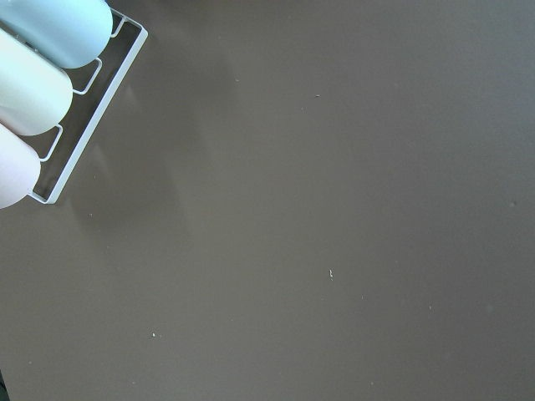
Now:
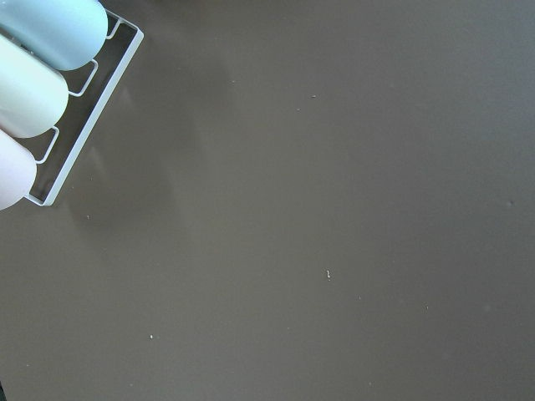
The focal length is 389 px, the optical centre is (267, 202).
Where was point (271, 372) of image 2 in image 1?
[273, 371]
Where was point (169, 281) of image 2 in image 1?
[171, 280]
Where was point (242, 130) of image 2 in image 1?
[246, 129]
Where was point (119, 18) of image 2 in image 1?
[124, 17]
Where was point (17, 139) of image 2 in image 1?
[22, 137]
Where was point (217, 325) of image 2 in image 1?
[219, 324]
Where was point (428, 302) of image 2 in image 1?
[431, 302]
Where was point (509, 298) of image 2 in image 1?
[512, 299]
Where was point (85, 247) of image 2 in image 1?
[88, 245]
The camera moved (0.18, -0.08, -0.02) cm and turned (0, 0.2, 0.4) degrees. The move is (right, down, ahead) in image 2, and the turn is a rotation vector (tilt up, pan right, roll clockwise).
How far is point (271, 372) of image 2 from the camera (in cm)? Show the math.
Match in image 1: (273, 371)
Lens distortion: small
With the camera's turn undone = (273, 371) rotated by (0, -0.2, -0.4) degrees = (273, 371)
Disparity in x = 273 - 271 = 2 px, too small to triangulate
Depth by eye ~ 42.1 cm
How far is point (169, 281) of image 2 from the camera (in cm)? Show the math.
Match in image 1: (171, 280)
Lens distortion: small
With the camera's turn undone = (171, 280) rotated by (0, -0.2, -0.4) degrees = (170, 281)
Disparity in x = 170 - 169 = 1 px, too small to triangulate
Depth by eye ~ 43.2 cm
